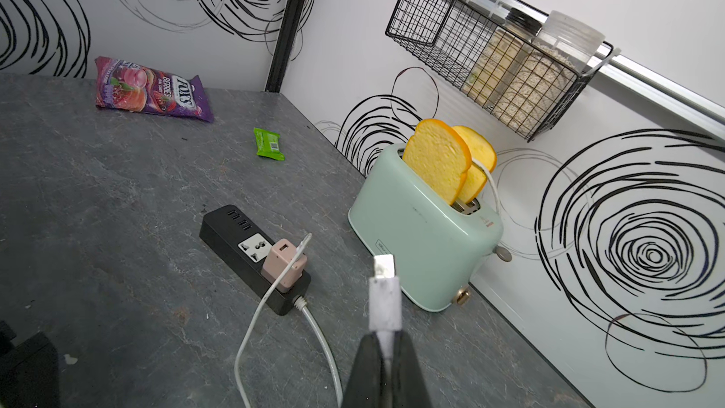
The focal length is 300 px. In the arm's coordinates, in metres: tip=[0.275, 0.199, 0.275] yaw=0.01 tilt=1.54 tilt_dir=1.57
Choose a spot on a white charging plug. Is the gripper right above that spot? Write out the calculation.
White charging plug: pixel (383, 291)
Spot straight below the gripper: (386, 348)
Gap right in the picture ≈ -0.007 m
Gap up in the picture ≈ 0.007 m
Picture right, in the arm's axes = (cos(yaw), sin(yaw)) = (cos(0.01), sin(0.01)) = (1.000, 0.010)
Picture up, in the arm's axes = (-sin(yaw), cos(yaw)) = (-0.010, 1.000)
Move = gap right · picture right + gap up · picture up = -0.007 · (1.000, 0.010) + 0.007 · (-0.010, 1.000) = (-0.007, 0.007) m
Goal = tip + move = (0.275, 0.199) + (-0.007, 0.007) = (0.268, 0.206) m
Length of the move = √((-0.007)² + 0.007²) = 0.010 m
Lined up (within 0.02 m)? 0.010 < 0.02, so yes
